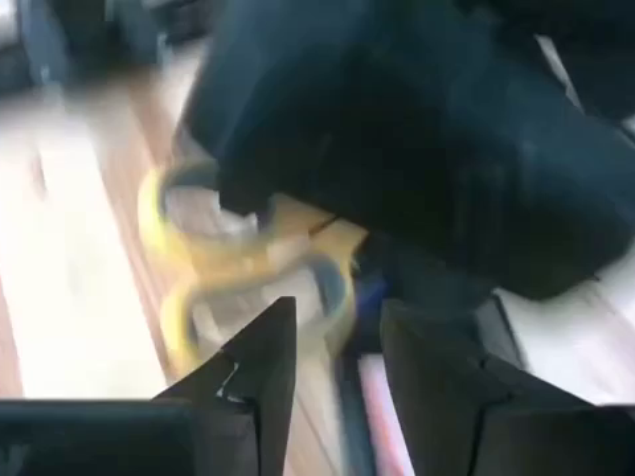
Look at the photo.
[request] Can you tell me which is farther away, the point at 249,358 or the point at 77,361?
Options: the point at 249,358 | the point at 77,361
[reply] the point at 77,361
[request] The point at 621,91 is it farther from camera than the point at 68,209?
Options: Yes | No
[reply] No
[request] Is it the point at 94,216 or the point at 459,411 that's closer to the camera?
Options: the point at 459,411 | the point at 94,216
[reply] the point at 459,411
